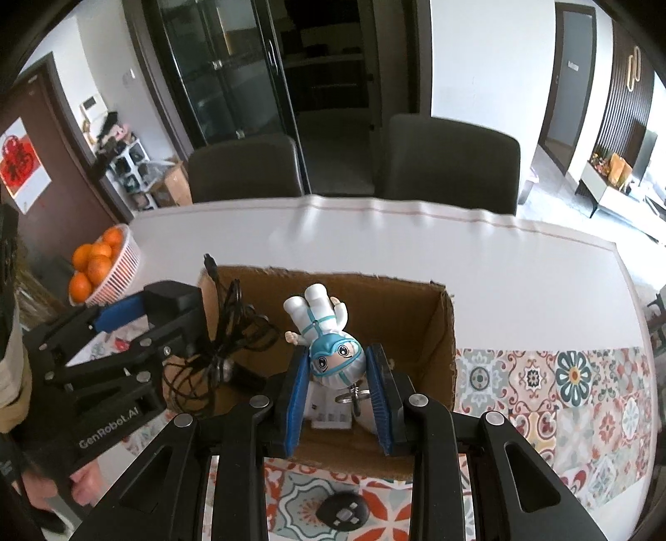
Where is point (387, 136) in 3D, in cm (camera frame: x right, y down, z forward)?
(12.5, -37.1, 55.0)

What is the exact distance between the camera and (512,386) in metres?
0.267

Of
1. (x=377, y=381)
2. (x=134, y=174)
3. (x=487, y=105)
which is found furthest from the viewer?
(x=134, y=174)

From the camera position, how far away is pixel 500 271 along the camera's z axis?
1.206ft

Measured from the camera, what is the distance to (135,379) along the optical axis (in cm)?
7.6

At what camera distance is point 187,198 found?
1550mm

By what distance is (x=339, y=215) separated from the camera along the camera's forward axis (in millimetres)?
482

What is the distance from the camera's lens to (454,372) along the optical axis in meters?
0.155

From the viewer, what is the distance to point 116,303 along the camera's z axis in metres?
0.130

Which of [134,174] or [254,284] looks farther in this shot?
[134,174]

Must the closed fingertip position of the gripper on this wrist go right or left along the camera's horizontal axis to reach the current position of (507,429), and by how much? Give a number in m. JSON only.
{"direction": "right", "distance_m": 0.051}

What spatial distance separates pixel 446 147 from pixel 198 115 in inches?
60.66

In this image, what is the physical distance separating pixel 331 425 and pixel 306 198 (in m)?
0.434

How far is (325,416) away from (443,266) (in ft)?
0.940

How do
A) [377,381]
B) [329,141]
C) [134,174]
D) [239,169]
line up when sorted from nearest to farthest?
[377,381], [239,169], [134,174], [329,141]

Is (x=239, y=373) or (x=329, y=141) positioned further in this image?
(x=329, y=141)

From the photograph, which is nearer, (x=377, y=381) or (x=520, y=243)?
(x=377, y=381)

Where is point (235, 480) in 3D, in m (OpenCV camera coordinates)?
(-0.025, 0.047, 0.046)

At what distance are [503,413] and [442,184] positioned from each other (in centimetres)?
53.3

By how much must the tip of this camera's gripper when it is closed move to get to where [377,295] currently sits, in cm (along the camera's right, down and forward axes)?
(3.4, -2.9, 9.2)

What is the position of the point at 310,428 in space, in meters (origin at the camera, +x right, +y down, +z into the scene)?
(-0.029, 0.161, 0.260)

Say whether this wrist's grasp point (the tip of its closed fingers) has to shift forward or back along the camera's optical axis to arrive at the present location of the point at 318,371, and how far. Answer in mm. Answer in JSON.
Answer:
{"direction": "back", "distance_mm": 19}

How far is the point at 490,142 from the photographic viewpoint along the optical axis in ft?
1.543

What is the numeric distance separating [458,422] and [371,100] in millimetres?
1551

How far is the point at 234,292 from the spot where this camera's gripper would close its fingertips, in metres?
0.072

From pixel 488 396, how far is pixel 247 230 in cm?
51.3

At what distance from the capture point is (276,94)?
106.1cm
